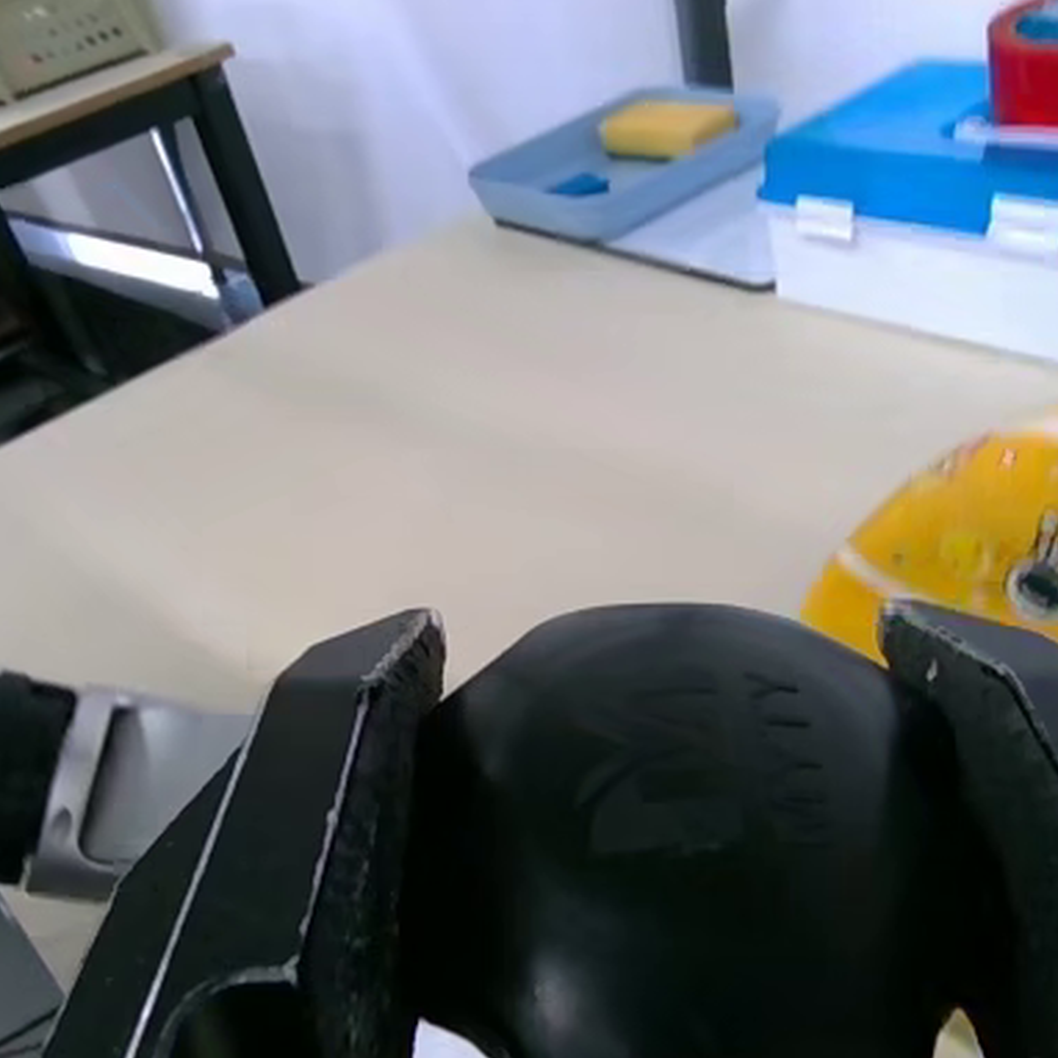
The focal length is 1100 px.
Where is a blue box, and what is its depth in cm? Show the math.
Position in the image: (516, 178)
Edge pixels: (503, 220), (764, 99)
Span in the image = sqrt((764 - 503)**2 + (220 - 99)**2) = 288 px
Physical span ~ 22.5 cm
Depth = focal length * physical span / span in the image = 1100 * 22.5 / 288 = 85.9 cm
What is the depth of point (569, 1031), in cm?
6.7
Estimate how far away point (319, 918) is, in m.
0.06
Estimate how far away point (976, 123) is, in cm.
58.2
